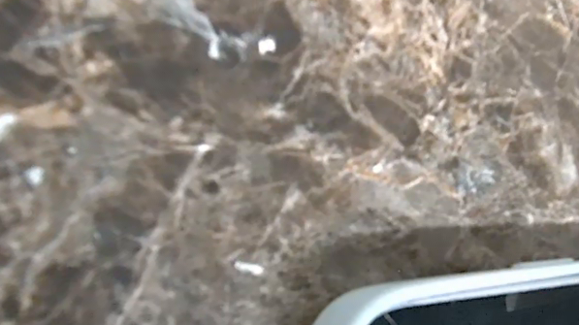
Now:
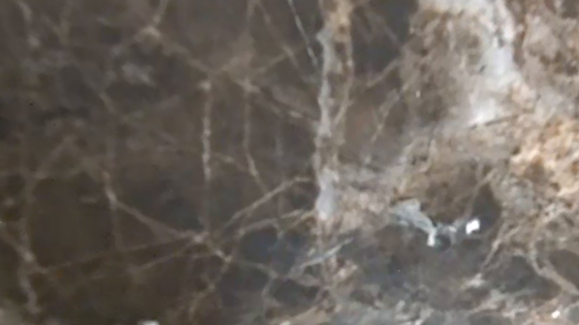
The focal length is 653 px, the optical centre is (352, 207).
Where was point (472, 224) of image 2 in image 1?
[266, 43]
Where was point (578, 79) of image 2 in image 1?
out of view
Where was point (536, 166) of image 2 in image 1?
out of view
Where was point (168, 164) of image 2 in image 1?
out of view
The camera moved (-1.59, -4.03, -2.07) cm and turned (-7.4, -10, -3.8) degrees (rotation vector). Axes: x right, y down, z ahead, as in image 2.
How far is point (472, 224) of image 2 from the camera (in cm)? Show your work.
Match in image 1: (266, 43)
Lens distortion: small, but non-square pixels can throw off triangulation
Estimated depth ≈ 12.0 cm
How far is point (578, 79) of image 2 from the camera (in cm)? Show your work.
Match in image 1: out of view, so can't triangulate
Estimated depth ≈ 13.0 cm
